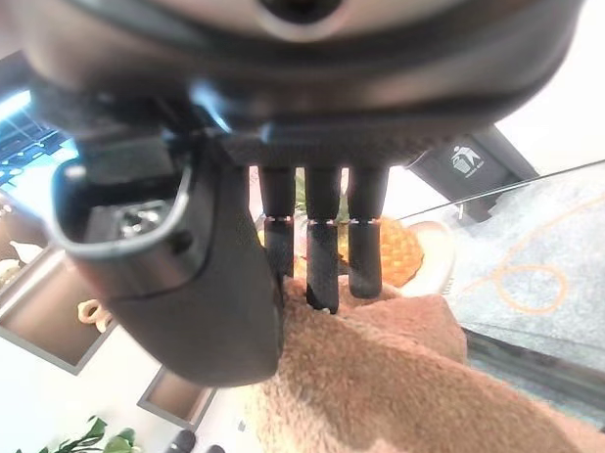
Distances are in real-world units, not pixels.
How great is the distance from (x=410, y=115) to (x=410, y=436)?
0.288 ft

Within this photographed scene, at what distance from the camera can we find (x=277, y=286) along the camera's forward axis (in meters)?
0.102

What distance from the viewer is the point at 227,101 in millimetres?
54

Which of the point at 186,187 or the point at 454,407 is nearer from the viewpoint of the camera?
the point at 186,187

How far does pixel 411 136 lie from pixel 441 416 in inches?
3.19

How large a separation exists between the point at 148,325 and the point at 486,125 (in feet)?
0.272

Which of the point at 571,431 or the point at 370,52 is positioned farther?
the point at 571,431

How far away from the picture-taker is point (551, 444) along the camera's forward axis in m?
0.080

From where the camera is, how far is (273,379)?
9.2 centimetres

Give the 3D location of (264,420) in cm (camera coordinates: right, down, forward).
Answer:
(-1.2, 6.2, 9.3)

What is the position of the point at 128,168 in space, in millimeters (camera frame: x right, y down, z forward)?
(-32, -11, 55)

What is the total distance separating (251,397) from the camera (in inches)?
3.70

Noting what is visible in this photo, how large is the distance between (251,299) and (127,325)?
28mm

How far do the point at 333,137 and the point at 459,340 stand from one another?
3.91 inches

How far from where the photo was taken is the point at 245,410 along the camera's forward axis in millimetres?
98

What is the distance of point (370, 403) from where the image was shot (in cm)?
8.8

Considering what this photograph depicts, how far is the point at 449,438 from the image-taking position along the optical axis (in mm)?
84

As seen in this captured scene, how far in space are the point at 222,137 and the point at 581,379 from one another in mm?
280

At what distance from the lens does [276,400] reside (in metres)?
0.091

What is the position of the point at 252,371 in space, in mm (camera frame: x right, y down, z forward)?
(-14, 41, 82)

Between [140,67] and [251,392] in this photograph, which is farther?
[251,392]
